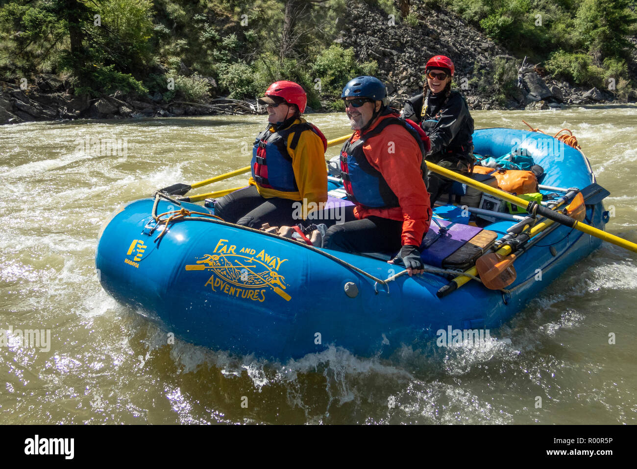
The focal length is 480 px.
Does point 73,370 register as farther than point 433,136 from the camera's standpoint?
No

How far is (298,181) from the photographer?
10.8ft

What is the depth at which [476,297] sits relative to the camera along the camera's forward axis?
3.03 metres

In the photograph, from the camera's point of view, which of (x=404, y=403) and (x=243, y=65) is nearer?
(x=404, y=403)

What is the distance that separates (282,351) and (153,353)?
1.07 metres

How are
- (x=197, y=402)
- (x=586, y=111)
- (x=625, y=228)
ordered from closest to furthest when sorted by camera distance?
(x=197, y=402) → (x=625, y=228) → (x=586, y=111)

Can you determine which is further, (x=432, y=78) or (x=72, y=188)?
(x=72, y=188)

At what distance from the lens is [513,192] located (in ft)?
14.0

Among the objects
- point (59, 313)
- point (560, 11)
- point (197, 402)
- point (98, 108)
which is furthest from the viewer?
point (560, 11)

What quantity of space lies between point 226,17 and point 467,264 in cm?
2029

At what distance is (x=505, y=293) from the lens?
3250mm

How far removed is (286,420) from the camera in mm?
2688

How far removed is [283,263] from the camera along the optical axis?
8.46 feet

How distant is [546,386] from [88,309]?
326 cm

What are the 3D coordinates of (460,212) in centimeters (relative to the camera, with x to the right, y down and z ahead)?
(120, -18, 403)

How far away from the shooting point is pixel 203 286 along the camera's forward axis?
2562mm

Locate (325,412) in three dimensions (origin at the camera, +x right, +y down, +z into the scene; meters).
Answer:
(0.04, 1.02, 2.74)

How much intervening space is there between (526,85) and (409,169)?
66.2ft

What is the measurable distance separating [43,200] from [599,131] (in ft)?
37.6

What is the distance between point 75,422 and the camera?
2.61 meters

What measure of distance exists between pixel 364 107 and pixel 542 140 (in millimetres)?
3363

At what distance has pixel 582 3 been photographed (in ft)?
91.5

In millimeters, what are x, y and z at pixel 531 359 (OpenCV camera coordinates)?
(1428, 840, 3203)
